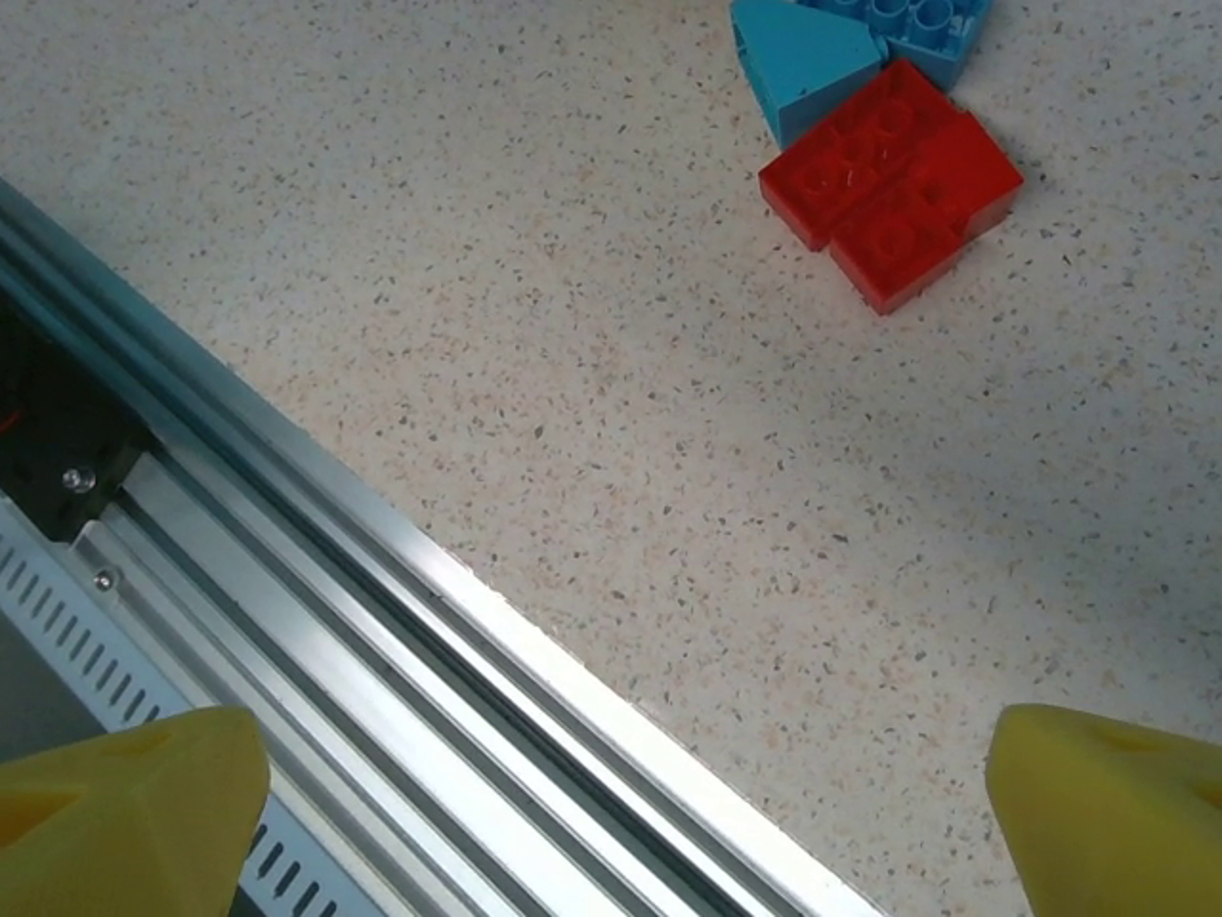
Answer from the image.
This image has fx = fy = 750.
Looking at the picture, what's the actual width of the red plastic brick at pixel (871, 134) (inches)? 1.2
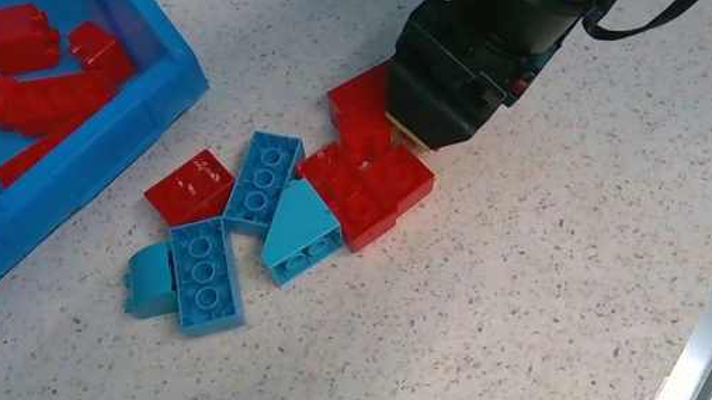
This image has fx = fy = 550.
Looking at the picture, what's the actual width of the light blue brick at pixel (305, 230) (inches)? 1.8
